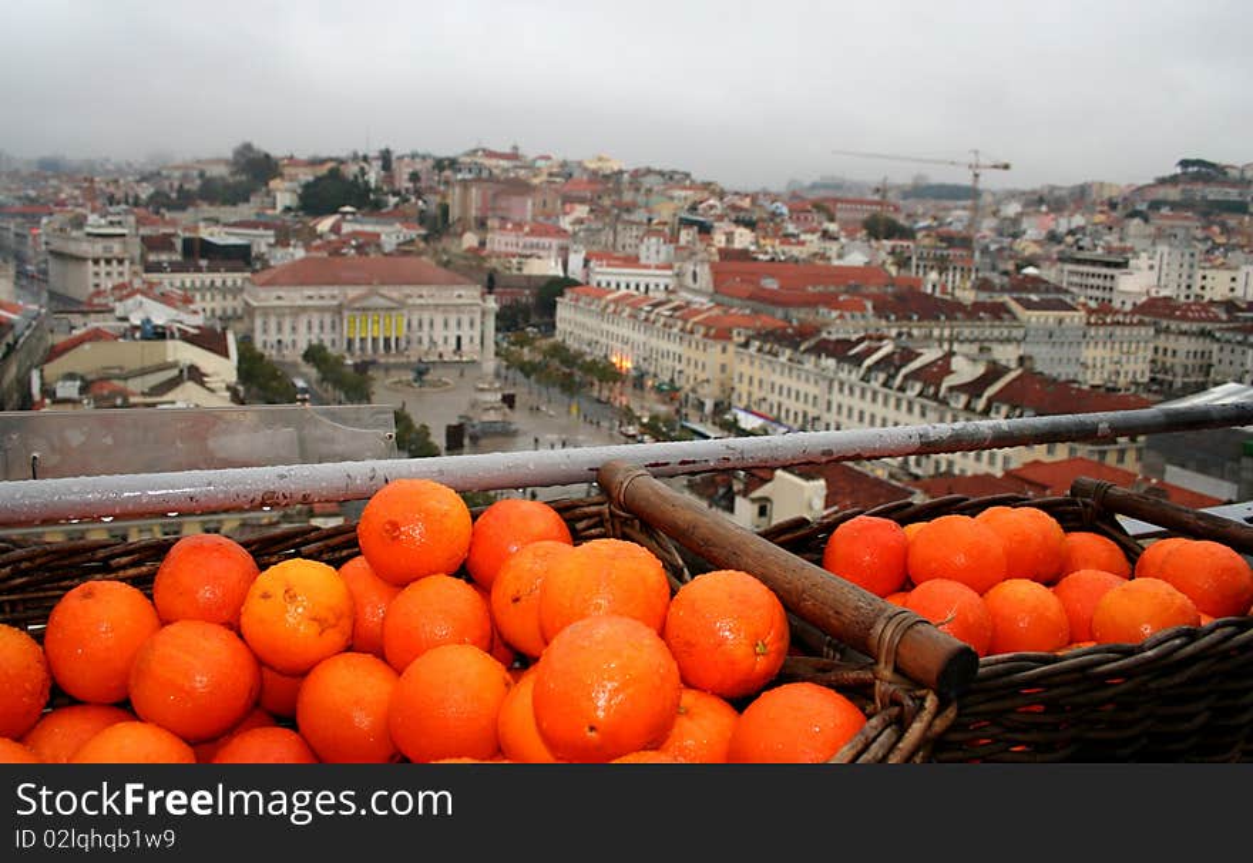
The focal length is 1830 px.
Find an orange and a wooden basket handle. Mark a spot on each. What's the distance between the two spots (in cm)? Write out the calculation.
Orange: at (605, 689), depth: about 103.5 cm
Wooden basket handle: at (799, 583), depth: about 104.1 cm
Gap across the image: about 12.5 cm
Depth gap = 104.1 - 103.5 = 0.6 cm
Total distance = sqrt(gap across the image^2 + depth gap^2) = sqrt(12.5^2 + 0.6^2) = 12.5 cm
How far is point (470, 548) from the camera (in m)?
1.055
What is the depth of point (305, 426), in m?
1.068
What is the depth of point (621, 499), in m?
1.056
